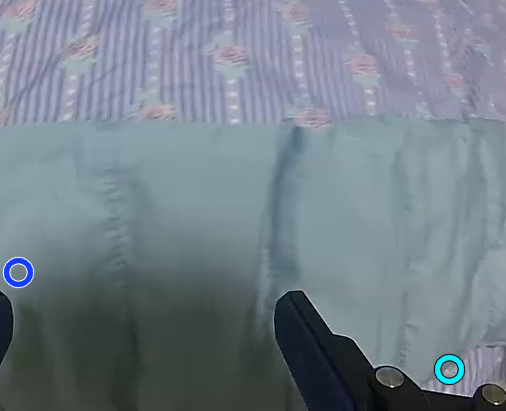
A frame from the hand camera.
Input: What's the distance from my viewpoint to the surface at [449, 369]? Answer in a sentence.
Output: From the viewpoint of this photo, the surface at [449, 369] is 24.1 cm away.
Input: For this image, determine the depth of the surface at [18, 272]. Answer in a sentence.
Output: Along the camera's viewing axis, the surface at [18, 272] is 12.9 cm out.
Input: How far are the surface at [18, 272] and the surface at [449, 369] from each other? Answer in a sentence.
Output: A straight line from the surface at [18, 272] to the surface at [449, 369] would be 26.7 cm long.
